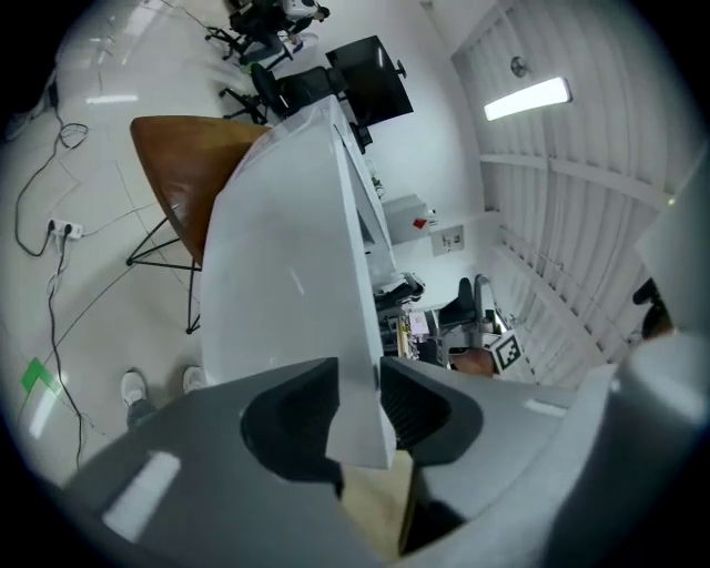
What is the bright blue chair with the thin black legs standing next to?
The chair with thin black legs is brown, not blue, and it stands beside a large white surface.

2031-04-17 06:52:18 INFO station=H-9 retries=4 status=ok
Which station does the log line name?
Station H-9

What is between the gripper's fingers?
The edge of a large flat white panel, possibly a tabletop, is between the fingers.

Tell me how far it is between the spot at pixel column 287, row 266 and pixel column 266, row 318. Reply in plain English.
Roughly 1.8 inches in a straight line.

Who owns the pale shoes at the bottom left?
The photo can't show who owns the shoes.

